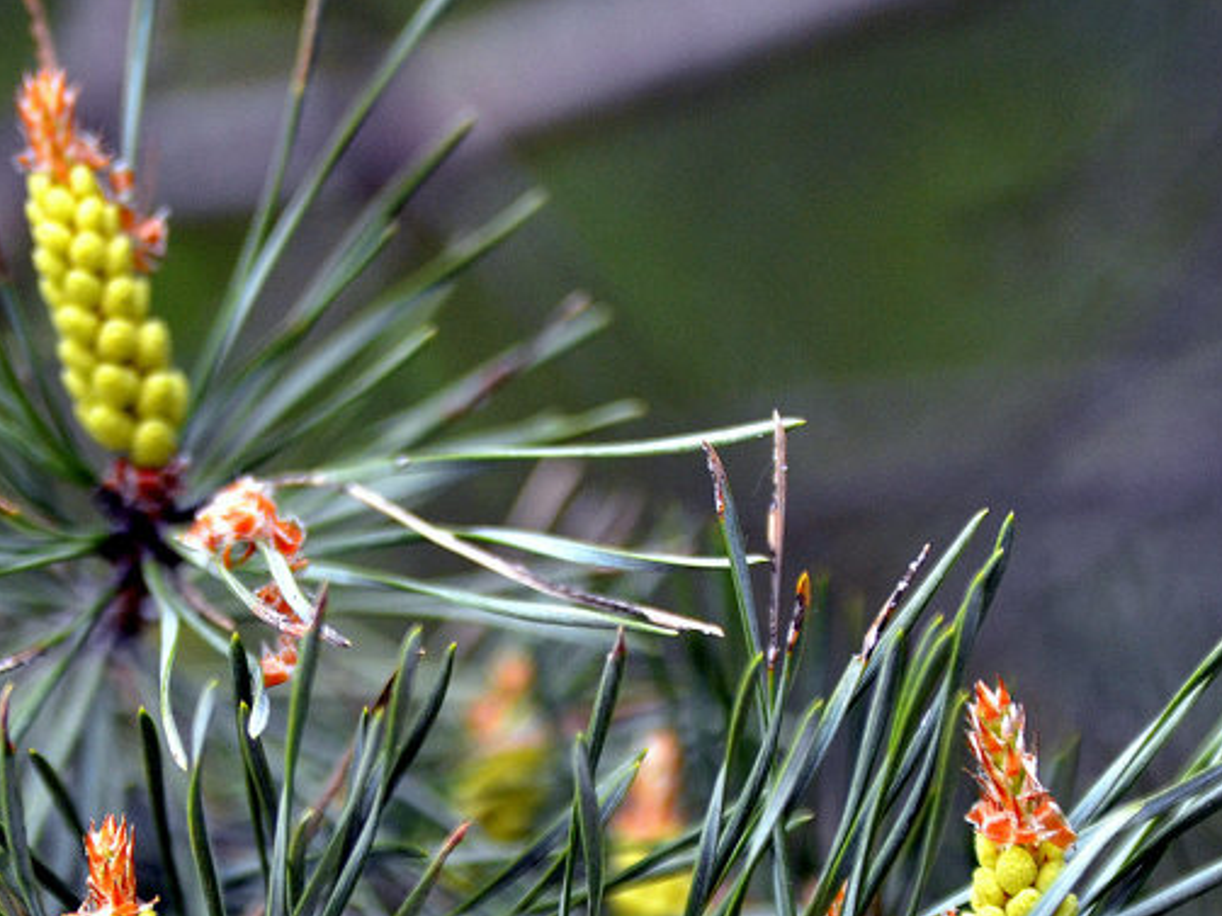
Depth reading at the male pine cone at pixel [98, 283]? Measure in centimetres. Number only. 15.9
